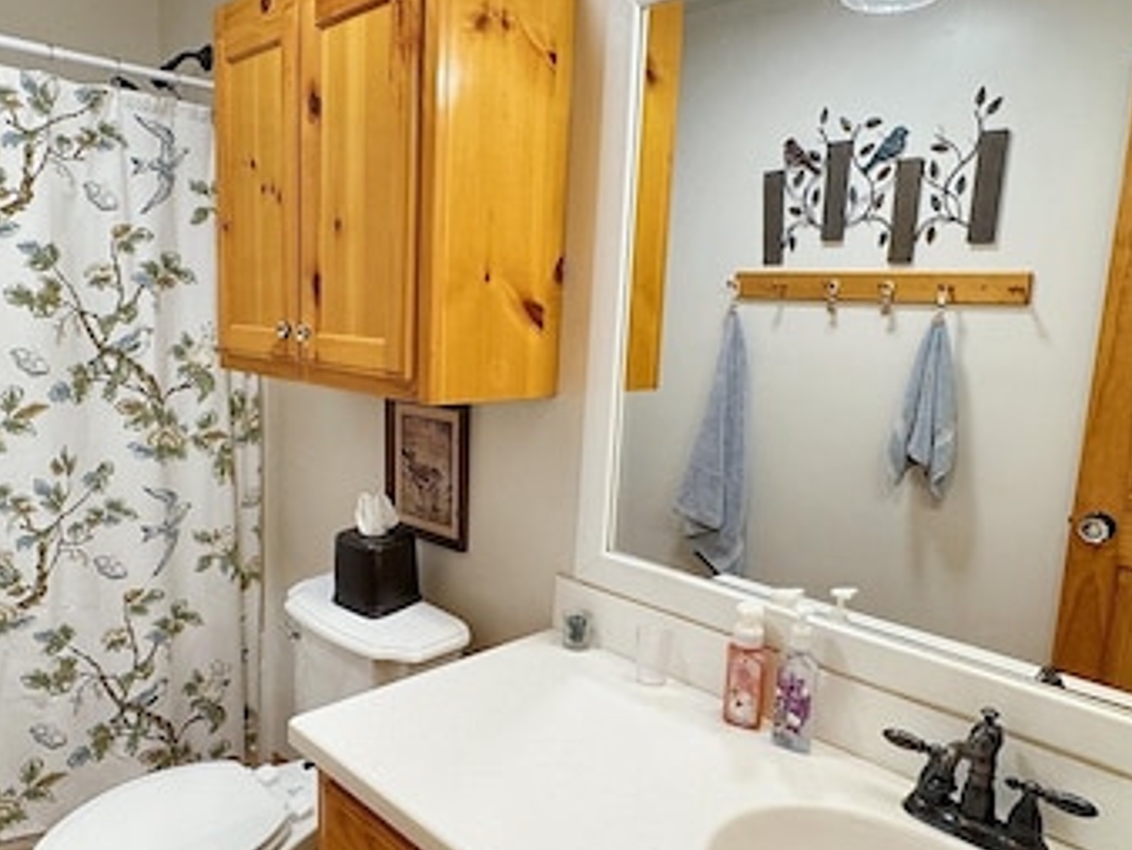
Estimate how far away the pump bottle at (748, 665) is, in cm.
118.9
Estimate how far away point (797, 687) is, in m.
1.146
